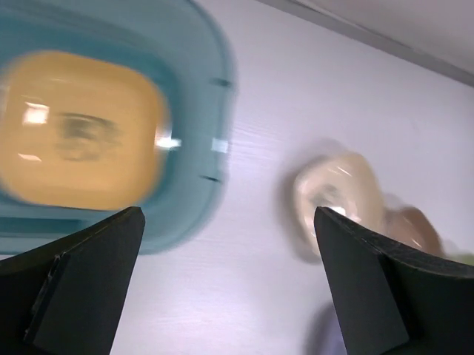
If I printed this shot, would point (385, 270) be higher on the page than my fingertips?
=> No
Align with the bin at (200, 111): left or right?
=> Left
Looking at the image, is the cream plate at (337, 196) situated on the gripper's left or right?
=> Right
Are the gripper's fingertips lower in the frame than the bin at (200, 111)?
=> Yes
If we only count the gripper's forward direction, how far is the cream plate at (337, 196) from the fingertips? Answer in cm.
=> 18.0 cm
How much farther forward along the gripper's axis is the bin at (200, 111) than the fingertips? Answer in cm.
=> 17.7 cm
